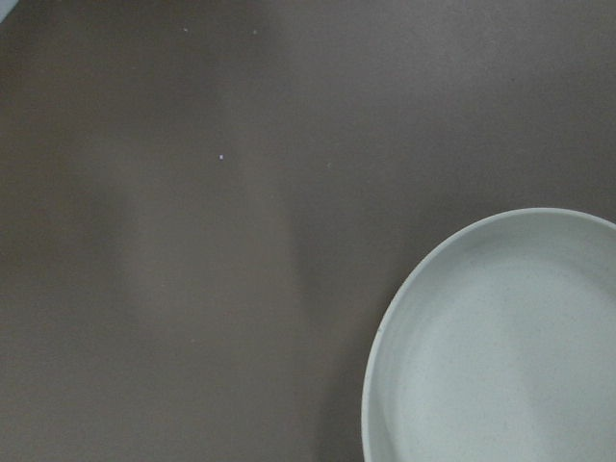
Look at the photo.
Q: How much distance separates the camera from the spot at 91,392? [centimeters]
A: 21.8 cm
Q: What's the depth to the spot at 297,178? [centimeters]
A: 24.8 cm
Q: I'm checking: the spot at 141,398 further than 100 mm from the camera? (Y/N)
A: Y
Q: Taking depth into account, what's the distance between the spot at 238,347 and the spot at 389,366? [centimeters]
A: 7.8 cm
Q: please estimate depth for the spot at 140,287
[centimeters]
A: 22.9 cm
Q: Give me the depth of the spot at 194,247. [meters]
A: 0.235 m
